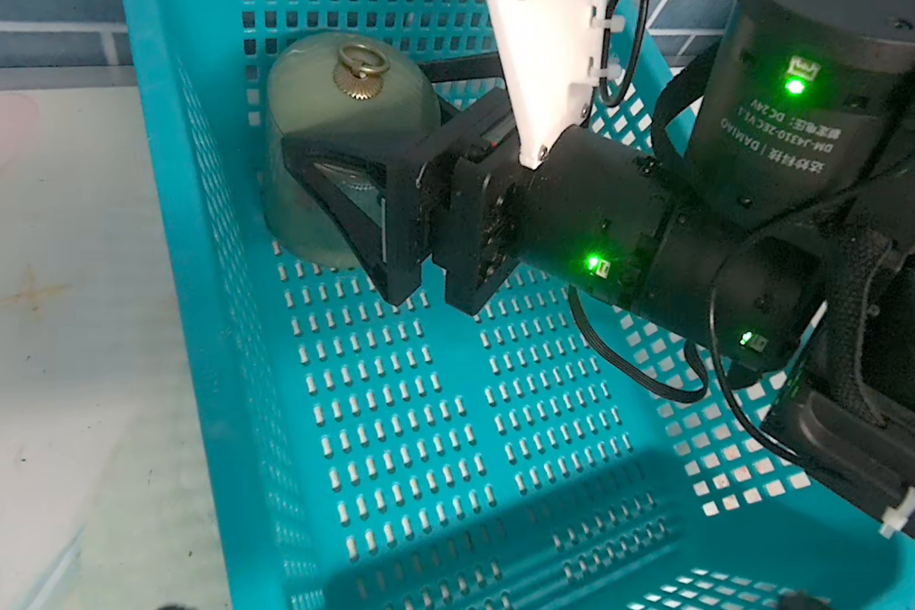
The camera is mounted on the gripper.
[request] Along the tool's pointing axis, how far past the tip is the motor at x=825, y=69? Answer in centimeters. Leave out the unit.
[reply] 7.8
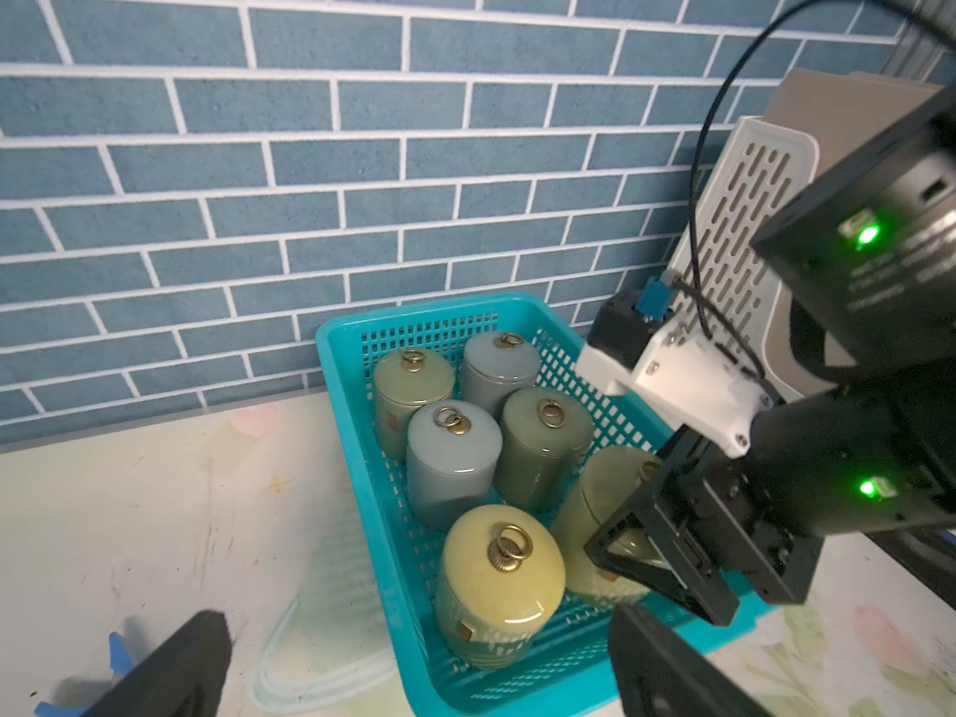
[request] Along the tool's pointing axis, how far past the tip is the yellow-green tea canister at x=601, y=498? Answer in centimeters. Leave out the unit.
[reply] 13.9
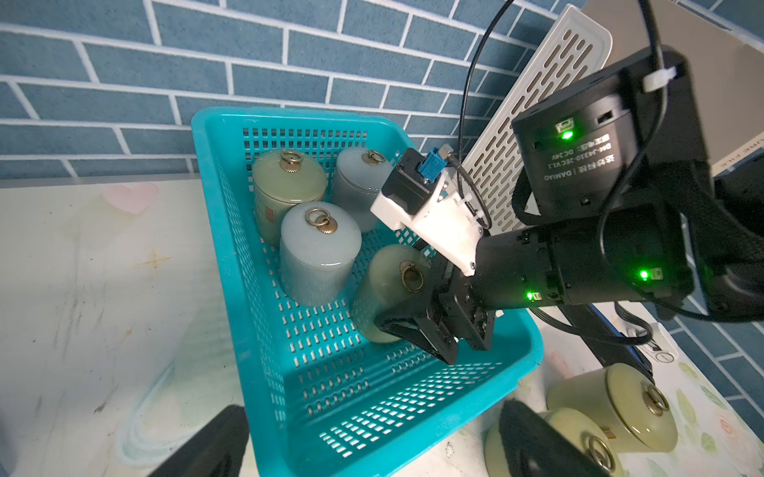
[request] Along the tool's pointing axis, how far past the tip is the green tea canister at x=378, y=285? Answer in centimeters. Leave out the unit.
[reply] 15.1
